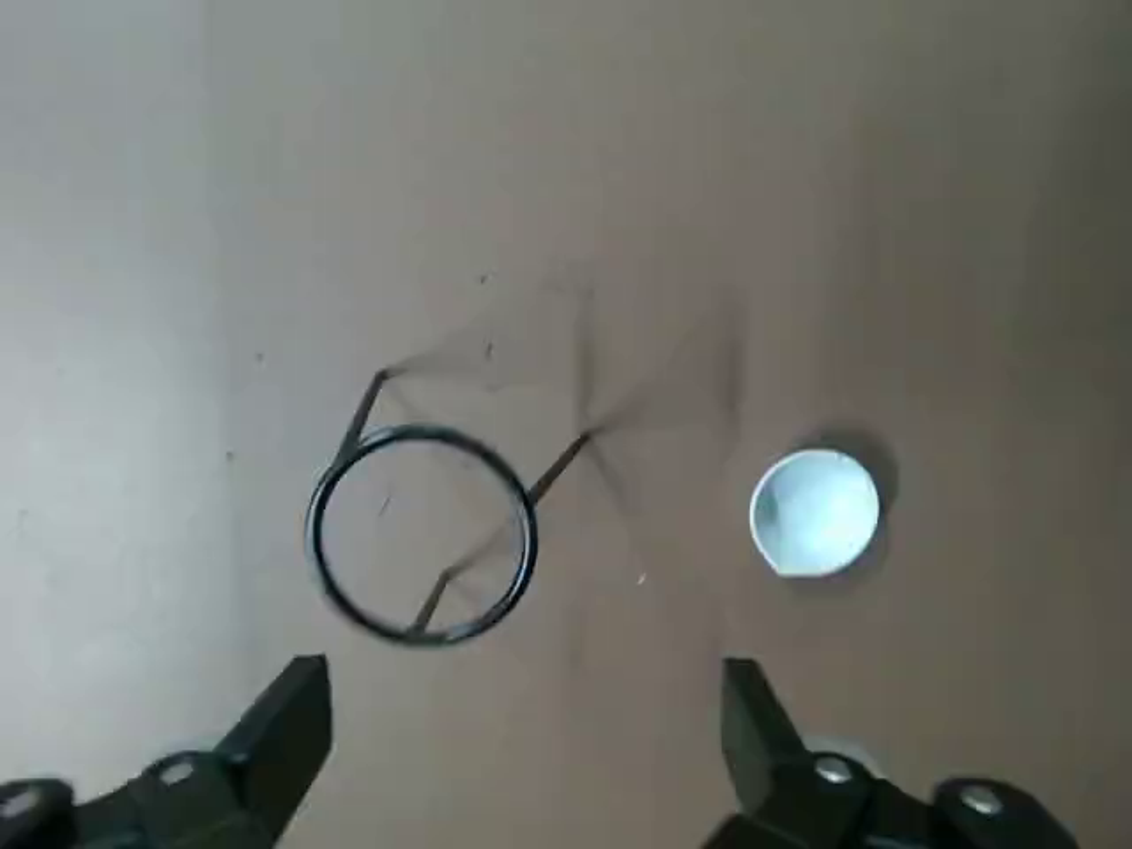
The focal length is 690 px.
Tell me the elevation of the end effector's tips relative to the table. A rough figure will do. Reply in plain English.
The tips are 211 millimetres up.
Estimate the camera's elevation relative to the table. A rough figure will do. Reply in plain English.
It's 355 millimetres up.
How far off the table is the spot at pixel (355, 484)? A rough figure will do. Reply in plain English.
It's 0 millimetres up.
